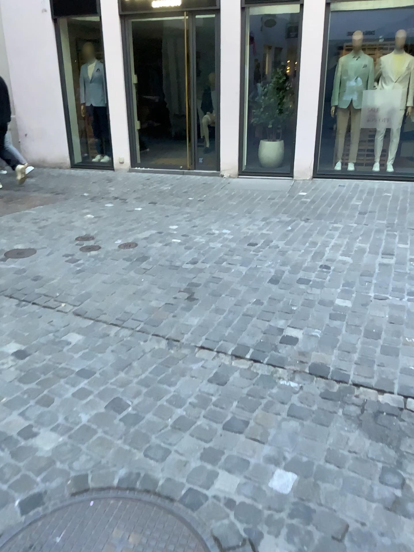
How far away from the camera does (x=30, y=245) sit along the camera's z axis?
405 centimetres

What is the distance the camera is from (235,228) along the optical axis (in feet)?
14.8

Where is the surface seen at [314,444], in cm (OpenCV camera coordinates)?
(43, 68, 180)

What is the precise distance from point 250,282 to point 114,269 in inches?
41.6

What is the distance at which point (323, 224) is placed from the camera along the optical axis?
184 inches

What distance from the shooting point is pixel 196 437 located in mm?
1838

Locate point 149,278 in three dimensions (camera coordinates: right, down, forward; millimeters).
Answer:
(-423, 61, 3395)

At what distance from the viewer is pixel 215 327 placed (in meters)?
2.73

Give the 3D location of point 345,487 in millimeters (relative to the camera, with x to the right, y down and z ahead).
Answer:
(484, 758, 1604)

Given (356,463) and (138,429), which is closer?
(356,463)

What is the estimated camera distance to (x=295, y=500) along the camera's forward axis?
5.09 feet

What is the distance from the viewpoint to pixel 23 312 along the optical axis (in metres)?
2.91

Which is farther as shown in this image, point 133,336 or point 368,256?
point 368,256

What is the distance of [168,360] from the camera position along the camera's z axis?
2410 millimetres

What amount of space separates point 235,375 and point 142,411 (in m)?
0.51

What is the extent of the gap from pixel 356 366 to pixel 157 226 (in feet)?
8.92

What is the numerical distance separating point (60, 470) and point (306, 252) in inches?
108

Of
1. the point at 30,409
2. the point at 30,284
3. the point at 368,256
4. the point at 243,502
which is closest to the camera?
the point at 243,502

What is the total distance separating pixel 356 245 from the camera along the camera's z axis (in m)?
4.03

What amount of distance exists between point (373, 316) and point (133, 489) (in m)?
1.81

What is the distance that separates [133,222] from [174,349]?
243cm

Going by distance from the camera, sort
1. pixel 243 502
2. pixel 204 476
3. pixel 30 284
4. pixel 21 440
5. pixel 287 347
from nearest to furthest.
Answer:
pixel 243 502, pixel 204 476, pixel 21 440, pixel 287 347, pixel 30 284

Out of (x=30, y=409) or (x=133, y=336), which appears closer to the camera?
(x=30, y=409)
